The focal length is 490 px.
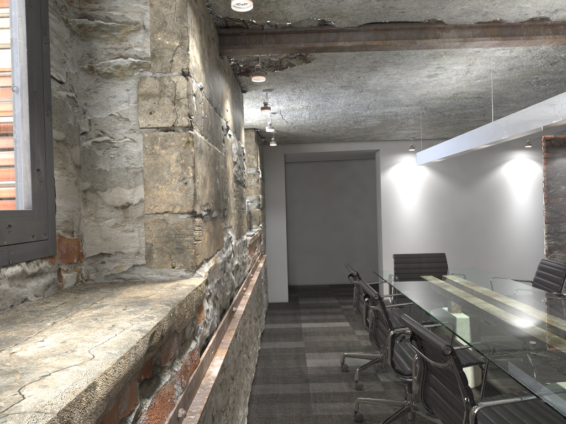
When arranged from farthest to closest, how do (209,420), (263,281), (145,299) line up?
1. (263,281)
2. (209,420)
3. (145,299)

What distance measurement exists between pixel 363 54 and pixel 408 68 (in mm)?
455

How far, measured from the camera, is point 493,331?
7.27ft

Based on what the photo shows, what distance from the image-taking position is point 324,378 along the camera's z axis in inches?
145

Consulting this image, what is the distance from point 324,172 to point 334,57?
5.18 meters

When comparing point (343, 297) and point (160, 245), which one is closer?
point (160, 245)

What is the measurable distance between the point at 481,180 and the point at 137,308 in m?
6.26

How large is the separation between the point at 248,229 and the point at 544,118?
9.50 feet

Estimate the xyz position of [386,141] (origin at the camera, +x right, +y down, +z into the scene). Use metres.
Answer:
(1.39, -0.96, 6.60)

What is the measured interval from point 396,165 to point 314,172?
170 cm

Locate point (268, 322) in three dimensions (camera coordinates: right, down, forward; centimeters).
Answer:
(-16, 124, 550)

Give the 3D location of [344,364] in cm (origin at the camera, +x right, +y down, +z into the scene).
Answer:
(48, 119, 382)

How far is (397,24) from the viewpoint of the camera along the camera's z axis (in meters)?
2.35

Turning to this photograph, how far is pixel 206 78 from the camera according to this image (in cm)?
193

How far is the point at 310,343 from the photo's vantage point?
182 inches

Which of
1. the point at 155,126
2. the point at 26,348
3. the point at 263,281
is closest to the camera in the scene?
the point at 26,348

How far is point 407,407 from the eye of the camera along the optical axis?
275 cm

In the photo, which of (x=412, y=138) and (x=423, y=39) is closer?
(x=423, y=39)

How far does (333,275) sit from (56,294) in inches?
268

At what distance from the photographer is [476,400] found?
210 cm

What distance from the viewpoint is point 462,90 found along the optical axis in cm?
374

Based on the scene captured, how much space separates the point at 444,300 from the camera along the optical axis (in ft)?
9.69

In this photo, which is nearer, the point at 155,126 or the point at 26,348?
the point at 26,348
